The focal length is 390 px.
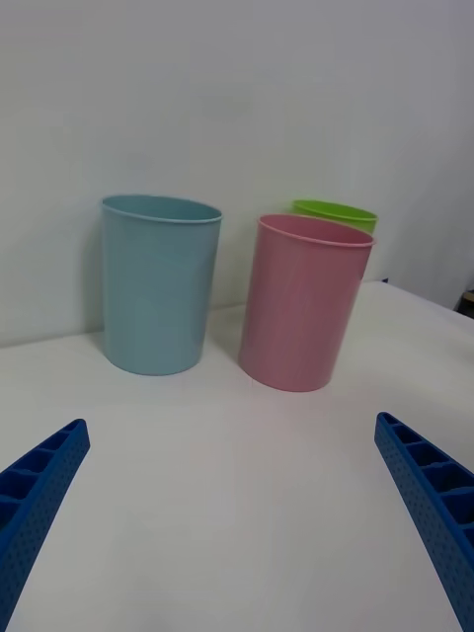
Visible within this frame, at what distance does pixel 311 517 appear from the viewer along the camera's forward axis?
352 millimetres

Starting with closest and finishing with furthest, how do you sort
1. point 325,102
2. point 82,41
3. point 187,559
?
point 187,559, point 82,41, point 325,102

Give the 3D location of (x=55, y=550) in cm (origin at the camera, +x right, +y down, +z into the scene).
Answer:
(-14.0, 18.2, 30.0)

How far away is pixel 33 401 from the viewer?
1.451 feet

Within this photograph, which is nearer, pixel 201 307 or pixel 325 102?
pixel 201 307

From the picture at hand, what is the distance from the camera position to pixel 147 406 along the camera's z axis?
0.464m

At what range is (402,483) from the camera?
0.121 metres

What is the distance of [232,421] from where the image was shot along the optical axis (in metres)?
0.464

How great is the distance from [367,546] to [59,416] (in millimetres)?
335

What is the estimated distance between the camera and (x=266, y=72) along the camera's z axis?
1.924 feet

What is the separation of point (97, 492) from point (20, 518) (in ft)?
0.925

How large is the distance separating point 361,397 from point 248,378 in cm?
15.9

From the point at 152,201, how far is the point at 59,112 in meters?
0.154

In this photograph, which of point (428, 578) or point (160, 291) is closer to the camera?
point (428, 578)

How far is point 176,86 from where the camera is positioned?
0.518 m

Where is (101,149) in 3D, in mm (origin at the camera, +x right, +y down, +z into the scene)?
(-174, -219, 500)

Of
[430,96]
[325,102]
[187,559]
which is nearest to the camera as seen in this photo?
[187,559]

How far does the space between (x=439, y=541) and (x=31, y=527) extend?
10.6 cm

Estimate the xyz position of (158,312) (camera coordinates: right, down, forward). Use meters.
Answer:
(-0.095, -0.007, 0.479)

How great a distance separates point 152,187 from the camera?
55.9 centimetres

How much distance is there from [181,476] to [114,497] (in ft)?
0.212

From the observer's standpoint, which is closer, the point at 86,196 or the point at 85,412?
the point at 85,412

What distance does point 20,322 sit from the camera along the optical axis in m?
0.538
